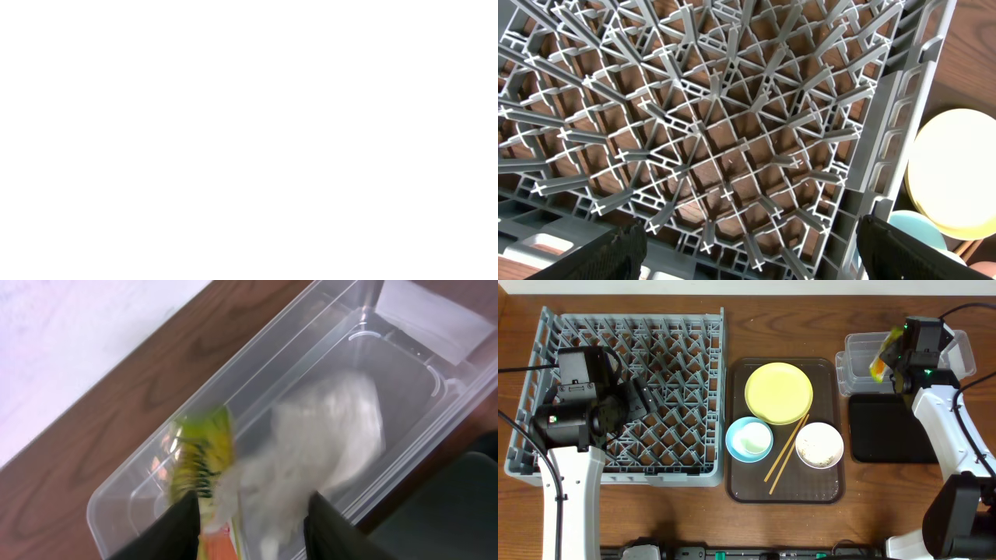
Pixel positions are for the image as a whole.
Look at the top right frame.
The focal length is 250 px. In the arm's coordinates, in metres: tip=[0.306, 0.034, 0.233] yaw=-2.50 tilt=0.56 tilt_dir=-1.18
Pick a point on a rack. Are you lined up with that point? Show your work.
Rack: pixel (732, 140)
Going straight down, the gripper lands at: (720, 181)
Offset right in the picture ≈ 0.016 m
Offset up in the picture ≈ 0.054 m
Picture right, in the arm's axes = (cos(yaw), sin(yaw)) = (cos(-2.50), sin(-2.50)) = (-0.801, -0.598)
Picture up, in the arm's axes = (-sin(yaw), cos(yaw)) = (0.598, -0.801)
Move = offset right × picture right + offset up × picture up = 0.016 × (-0.801, -0.598) + 0.054 × (0.598, -0.801) = (0.019, -0.053) m
Goal = tip + move = (0.306, 0.034) + (0.019, -0.053) = (0.325, -0.019) m
Distance to move = √(0.019² + (-0.053)²) = 0.056 m
Lined up (within 0.02 m)? 0.056 ≥ 0.02, so no
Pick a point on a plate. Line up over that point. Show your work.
Plate: pixel (958, 171)
Going straight down, the gripper lands at: (720, 181)
Offset right in the picture ≈ 0.360 m
Offset up in the picture ≈ 0.012 m
Picture right, in the arm's axes = (cos(yaw), sin(yaw)) = (cos(-2.50), sin(-2.50)) = (-0.801, -0.598)
Picture up, in the arm's axes = (-sin(yaw), cos(yaw)) = (0.598, -0.801)
Move = offset right × picture right + offset up × picture up = 0.360 × (-0.801, -0.598) + 0.012 × (0.598, -0.801) = (-0.281, -0.225) m
Goal = tip + move = (0.306, 0.034) + (-0.281, -0.225) = (0.025, -0.191) m
Distance to move = √((-0.281)² + (-0.225)²) = 0.360 m
Already lined up (within 0.02 m)? 0.360 ≥ 0.02, so no
